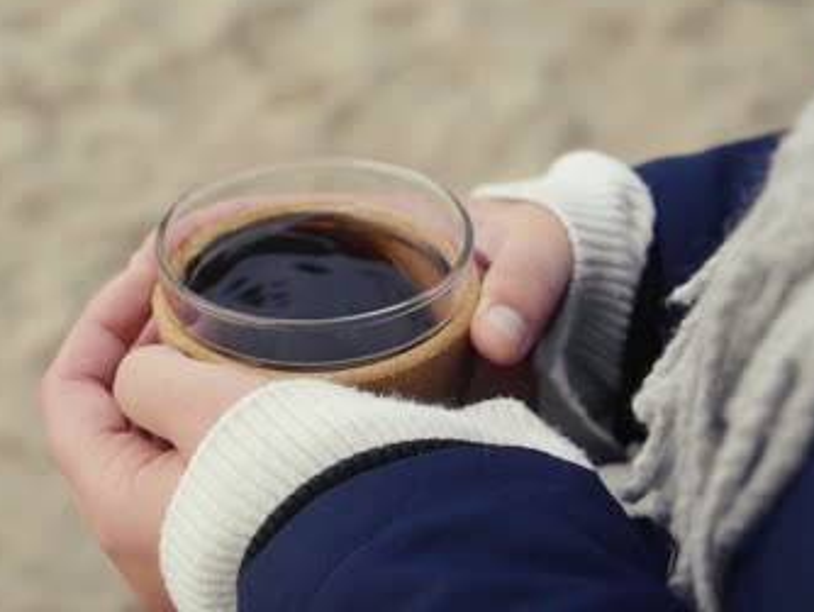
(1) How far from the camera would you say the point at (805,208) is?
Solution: 36.3 centimetres
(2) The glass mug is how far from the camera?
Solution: 45.3 centimetres
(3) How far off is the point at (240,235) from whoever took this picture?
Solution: 46.8 centimetres
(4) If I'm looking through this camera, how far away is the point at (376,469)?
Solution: 39.9 centimetres
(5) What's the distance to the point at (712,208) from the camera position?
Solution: 52.1 centimetres
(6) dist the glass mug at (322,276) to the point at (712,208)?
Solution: 14.4 centimetres
